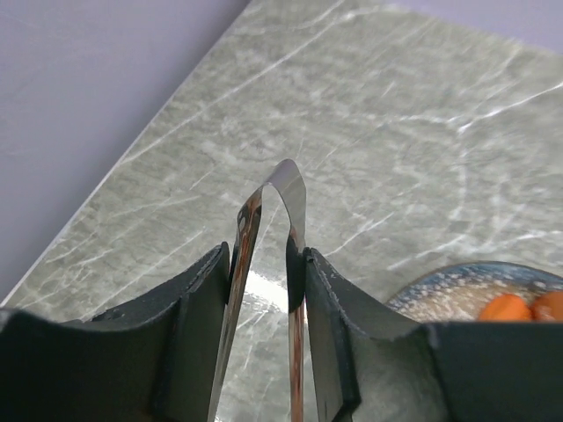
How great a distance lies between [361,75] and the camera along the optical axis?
16.26 inches

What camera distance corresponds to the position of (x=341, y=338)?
0.064 metres

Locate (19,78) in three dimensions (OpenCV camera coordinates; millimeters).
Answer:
(-221, -114, 289)

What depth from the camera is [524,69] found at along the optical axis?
0.400 m

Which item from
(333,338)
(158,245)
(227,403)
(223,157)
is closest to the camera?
(333,338)

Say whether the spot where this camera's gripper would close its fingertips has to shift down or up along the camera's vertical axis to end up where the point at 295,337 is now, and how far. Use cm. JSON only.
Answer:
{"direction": "down", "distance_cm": 3.8}

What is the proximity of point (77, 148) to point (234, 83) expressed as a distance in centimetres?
19.2

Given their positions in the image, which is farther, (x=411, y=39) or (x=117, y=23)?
(x=411, y=39)

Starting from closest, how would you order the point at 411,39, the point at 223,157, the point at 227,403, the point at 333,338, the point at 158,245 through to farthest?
the point at 333,338 < the point at 227,403 < the point at 158,245 < the point at 223,157 < the point at 411,39

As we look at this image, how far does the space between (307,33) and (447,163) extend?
0.246m

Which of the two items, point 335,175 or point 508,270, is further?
point 335,175

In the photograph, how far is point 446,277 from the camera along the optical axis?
296 millimetres

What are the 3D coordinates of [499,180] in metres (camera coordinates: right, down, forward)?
(0.223, -0.033, 0.348)

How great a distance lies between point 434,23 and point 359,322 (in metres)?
0.489

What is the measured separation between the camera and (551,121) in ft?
1.215

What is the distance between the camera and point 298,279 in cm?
13.6

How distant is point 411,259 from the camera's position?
32.3 centimetres

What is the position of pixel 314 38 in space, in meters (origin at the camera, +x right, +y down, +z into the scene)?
(0.044, -0.226, 0.442)

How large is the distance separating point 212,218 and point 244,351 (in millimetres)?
133

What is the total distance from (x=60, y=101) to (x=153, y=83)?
120mm

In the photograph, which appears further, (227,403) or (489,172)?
(489,172)

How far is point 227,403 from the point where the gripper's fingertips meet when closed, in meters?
0.201

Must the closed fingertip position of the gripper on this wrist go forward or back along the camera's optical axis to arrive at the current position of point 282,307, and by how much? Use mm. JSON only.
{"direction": "forward", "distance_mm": 165}

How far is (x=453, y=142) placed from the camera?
0.368 metres

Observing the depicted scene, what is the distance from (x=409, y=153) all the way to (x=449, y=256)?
0.380 feet

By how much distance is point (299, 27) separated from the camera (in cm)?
45.2

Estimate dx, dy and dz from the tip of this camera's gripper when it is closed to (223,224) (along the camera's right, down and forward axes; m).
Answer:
(-0.052, -0.006, 0.200)
